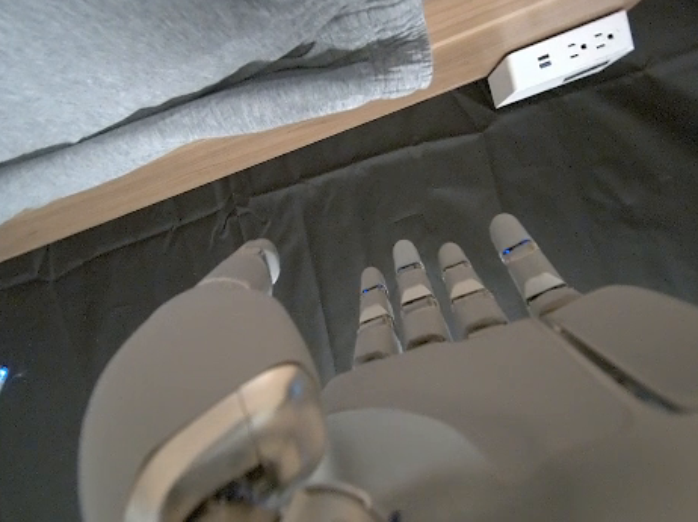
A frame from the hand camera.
[request] If a person carried the power strip to the grey cloth at (0,67), would they be moving it farther from the camera or closer to the camera?
[reply] Closer.
[request] Is the power strip too wide for the robot's fingers, which open to 30 mm?
[reply] Yep.
[request] To end up at the grey cloth at (0,67), should the power strip be nudged left or right?
[reply] Left.
